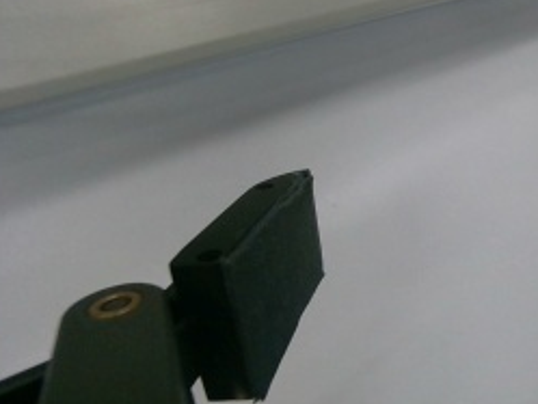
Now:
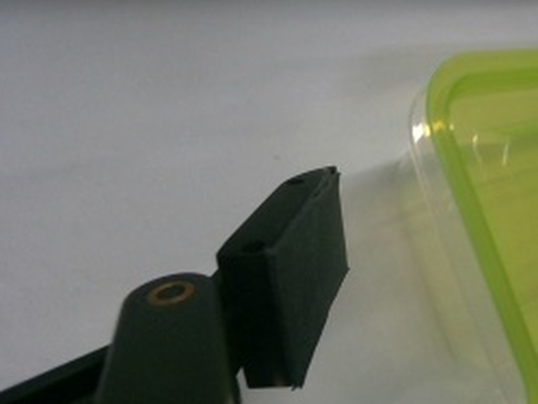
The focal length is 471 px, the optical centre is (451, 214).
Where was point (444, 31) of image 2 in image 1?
[442, 92]
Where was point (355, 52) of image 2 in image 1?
[377, 124]
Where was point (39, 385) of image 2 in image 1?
on the gripper
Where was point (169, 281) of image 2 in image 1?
on the gripper
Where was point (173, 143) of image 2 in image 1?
hidden
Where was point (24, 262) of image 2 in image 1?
hidden
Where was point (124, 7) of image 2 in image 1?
[229, 136]
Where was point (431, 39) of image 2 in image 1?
[432, 101]
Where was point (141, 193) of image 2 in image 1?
hidden
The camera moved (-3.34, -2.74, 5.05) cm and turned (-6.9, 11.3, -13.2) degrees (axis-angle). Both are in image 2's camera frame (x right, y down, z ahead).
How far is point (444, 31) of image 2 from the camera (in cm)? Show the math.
In image 1: (442, 92)
Lens distortion: small
With the camera's turn undone = (442, 92) rotated by (6.9, -11.3, 13.2) degrees = (383, 17)
Disparity in x = 383 - 444 = -61 px
Pixels from centre = 383 - 451 = -68 px
Depth = (focal length * move right - pixels from centre * move ahead) / disparity = (471 * (-3.34) - (-68) * 5.05) / (-61) = (-1573.14 - (-343.4)) / (-61) = -1229.74 / (-61) = 20.2 cm
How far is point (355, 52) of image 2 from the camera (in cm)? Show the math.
In image 1: (377, 124)
Lens distortion: small
With the camera's turn undone = (377, 124) rotated by (6.9, -11.3, 13.2) degrees = (306, 31)
Disparity in x = 306 - 355 = -49 px
Pixels from centre = 306 - 451 = -145 px
Depth = (focal length * move right - pixels from centre * move ahead) / disparity = (471 * (-3.34) - (-145) * 5.05) / (-49) = (-1573.14 - (-732.25)) / (-49) = -840.89 / (-49) = 17.2 cm
